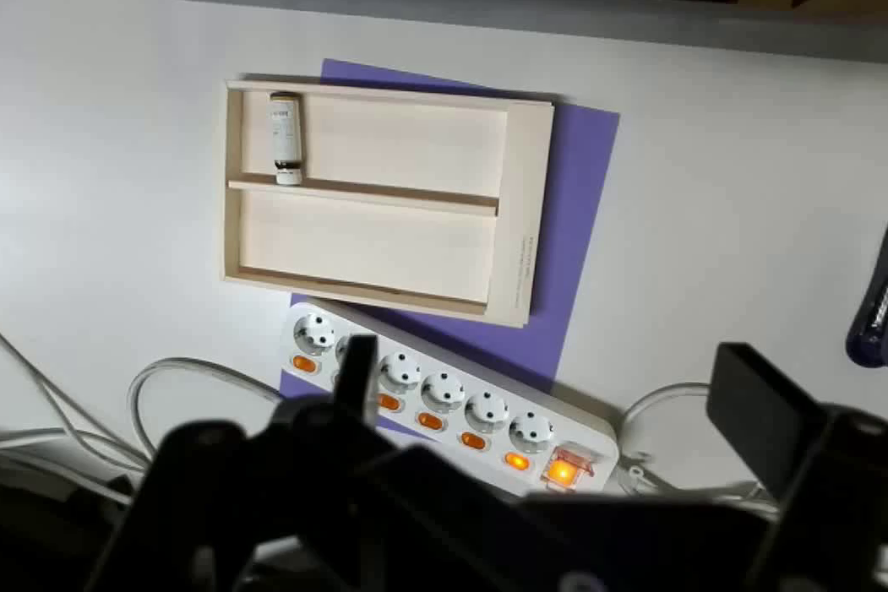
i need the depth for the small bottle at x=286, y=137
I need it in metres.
0.537 m.
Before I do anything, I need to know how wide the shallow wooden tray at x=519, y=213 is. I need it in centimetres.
18.8 cm.
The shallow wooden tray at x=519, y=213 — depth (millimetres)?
523 mm.
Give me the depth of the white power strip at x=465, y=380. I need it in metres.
0.535 m.
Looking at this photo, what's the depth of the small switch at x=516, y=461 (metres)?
0.545 m.
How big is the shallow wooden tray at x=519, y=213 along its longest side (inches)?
11.3 in.
